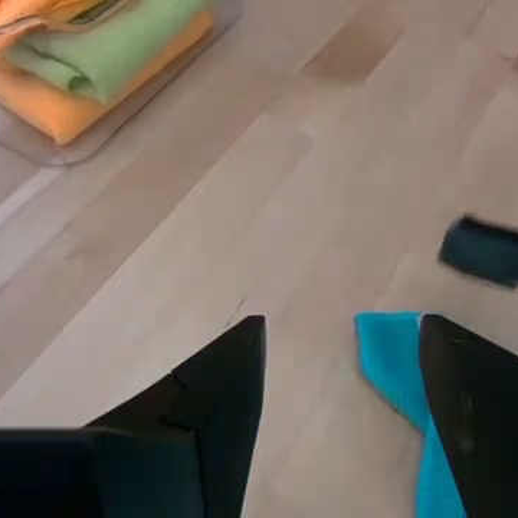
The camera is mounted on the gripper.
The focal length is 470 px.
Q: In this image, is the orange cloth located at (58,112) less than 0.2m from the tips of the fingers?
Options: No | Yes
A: No
